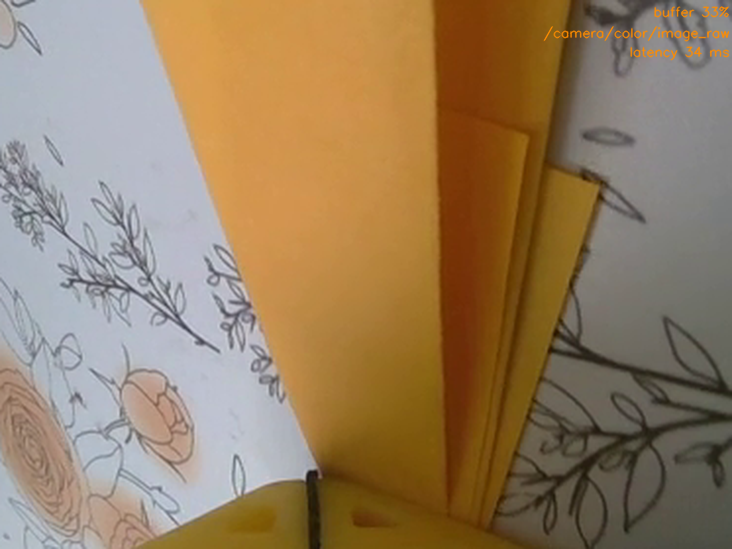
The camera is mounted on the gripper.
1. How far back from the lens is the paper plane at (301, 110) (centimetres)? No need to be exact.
7
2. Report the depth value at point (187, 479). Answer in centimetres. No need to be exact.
12
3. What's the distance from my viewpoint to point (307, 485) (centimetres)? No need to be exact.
9
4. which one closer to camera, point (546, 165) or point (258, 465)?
point (546, 165)
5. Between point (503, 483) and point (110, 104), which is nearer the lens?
point (503, 483)
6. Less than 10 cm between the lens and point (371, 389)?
Yes
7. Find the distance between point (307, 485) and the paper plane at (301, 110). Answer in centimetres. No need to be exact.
4
